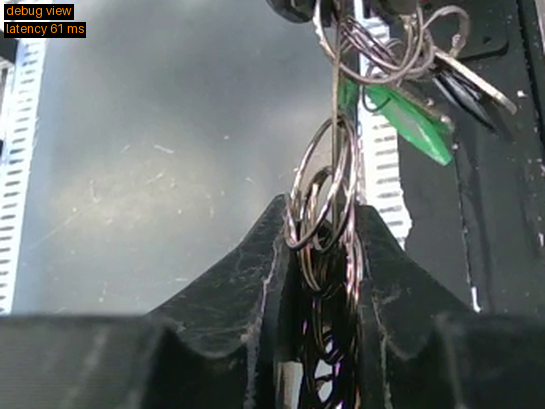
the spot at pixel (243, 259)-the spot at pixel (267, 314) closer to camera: the spot at pixel (267, 314)
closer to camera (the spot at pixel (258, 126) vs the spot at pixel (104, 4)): the spot at pixel (258, 126)
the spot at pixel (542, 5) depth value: 43 centimetres
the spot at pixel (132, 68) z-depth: 59 centimetres
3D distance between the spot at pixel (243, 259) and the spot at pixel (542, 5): 42 centimetres
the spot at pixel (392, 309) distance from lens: 8 centimetres
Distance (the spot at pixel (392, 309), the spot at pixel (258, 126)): 44 centimetres
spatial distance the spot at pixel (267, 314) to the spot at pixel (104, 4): 62 centimetres
